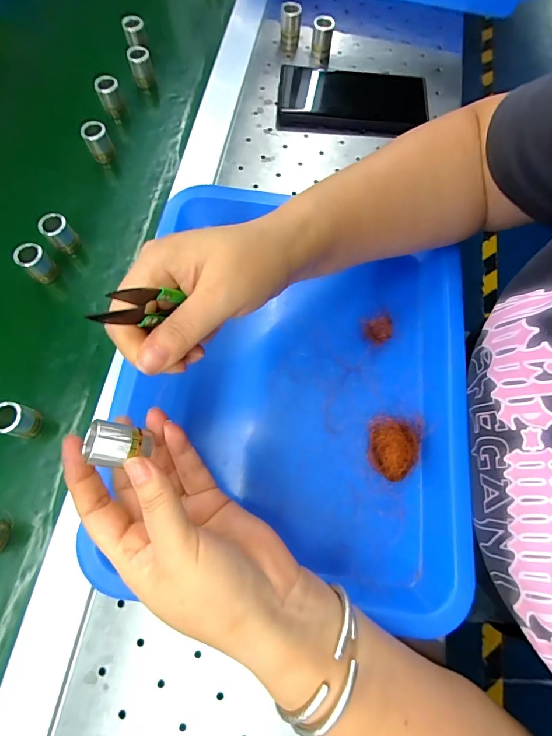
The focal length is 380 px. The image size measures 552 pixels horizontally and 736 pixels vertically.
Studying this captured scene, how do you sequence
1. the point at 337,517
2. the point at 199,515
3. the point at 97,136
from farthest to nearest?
the point at 97,136, the point at 337,517, the point at 199,515

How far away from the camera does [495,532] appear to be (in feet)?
0.76

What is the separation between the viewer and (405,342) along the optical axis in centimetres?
31.7

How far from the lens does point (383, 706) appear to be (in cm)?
18.6

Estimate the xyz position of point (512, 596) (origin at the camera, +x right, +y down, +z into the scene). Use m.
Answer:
(0.137, 0.132, 0.220)

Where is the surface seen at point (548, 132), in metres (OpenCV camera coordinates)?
(0.160, -0.138, 0.222)

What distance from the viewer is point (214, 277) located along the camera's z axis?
0.602ft

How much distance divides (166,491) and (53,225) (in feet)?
0.91

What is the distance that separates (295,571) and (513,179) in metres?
0.28

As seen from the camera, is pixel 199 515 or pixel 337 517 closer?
pixel 199 515

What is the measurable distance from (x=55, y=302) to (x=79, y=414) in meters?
0.12

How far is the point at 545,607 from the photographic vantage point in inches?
7.70

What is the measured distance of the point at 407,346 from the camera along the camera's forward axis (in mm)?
315

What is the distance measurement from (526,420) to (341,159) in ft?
1.03

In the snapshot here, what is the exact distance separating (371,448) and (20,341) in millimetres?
322

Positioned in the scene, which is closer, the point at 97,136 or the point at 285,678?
the point at 285,678

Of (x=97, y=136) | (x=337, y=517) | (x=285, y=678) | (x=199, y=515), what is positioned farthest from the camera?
(x=97, y=136)

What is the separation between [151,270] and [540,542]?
0.807ft

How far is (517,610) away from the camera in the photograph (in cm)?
21.7

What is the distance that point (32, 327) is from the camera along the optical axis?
1.148ft

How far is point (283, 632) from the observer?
0.590 ft

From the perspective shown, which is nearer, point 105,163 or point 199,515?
point 199,515

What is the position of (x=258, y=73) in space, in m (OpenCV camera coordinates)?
(-0.020, -0.337, 0.435)
